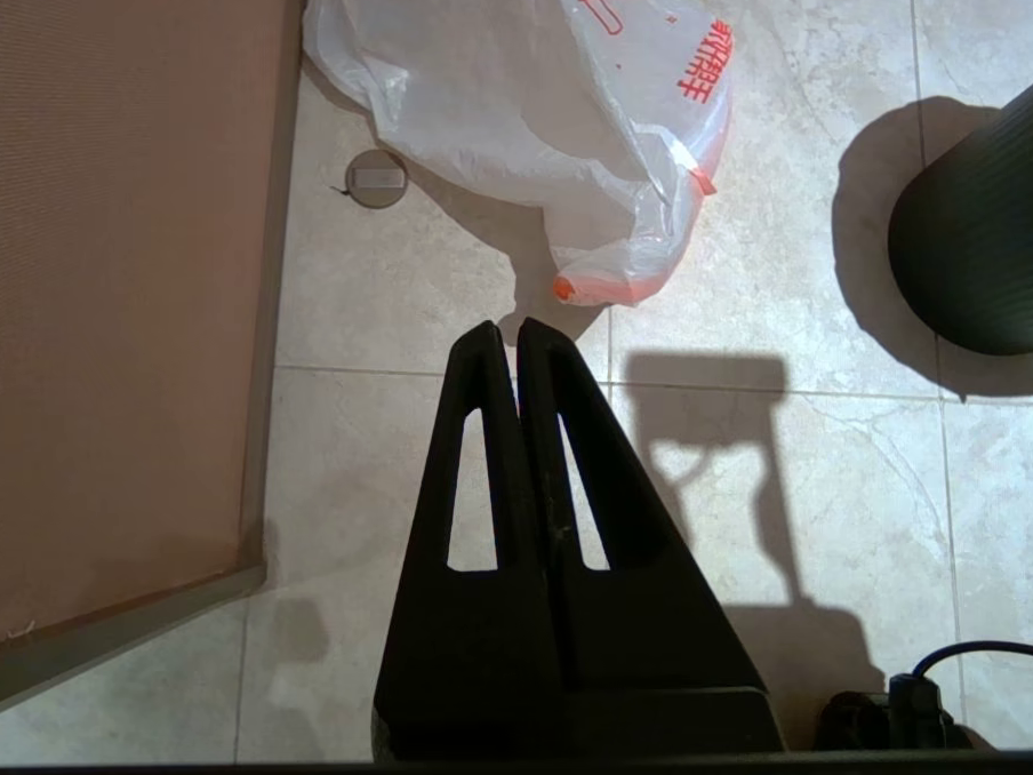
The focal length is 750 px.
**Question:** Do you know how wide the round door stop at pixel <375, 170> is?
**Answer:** 2.3 inches

